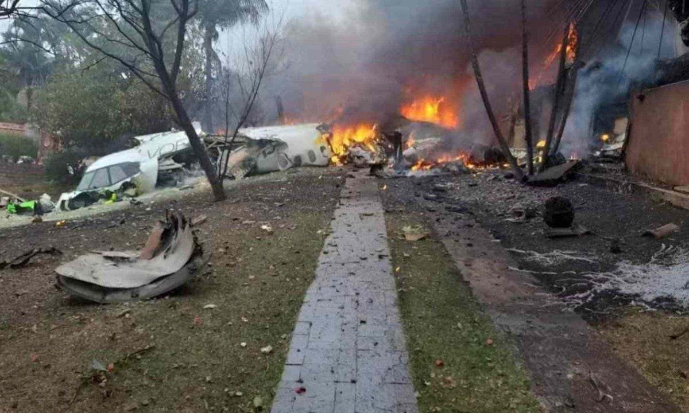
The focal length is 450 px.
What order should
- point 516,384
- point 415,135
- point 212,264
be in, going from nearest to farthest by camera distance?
1. point 516,384
2. point 212,264
3. point 415,135

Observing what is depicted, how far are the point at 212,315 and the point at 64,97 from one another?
20129mm

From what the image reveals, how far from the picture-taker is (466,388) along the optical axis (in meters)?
2.87

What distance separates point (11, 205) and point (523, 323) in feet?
51.7

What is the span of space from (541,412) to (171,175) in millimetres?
14544

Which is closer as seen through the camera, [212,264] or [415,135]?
[212,264]

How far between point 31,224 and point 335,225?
7.05 m

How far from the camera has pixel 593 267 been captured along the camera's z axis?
16.8 feet

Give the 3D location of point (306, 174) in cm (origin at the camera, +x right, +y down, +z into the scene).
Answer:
(-124, -105, 1470)

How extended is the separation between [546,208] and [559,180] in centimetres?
413

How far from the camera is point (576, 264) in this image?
5242mm

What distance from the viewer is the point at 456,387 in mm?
2883

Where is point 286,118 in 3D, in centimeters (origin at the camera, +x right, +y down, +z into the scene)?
(-338, -516, 2617)

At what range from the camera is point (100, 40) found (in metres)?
22.6

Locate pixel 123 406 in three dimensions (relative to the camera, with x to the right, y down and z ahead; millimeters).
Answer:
(-1298, 1177, 2621)

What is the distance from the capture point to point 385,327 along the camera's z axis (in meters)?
3.66

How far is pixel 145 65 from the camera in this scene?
2003cm

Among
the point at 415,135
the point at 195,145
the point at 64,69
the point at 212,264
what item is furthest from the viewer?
the point at 64,69

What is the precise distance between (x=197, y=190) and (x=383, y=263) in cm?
902

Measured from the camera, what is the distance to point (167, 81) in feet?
30.6

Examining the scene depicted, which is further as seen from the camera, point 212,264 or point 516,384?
point 212,264

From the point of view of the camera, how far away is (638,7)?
1213cm

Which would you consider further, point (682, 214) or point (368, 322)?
point (682, 214)
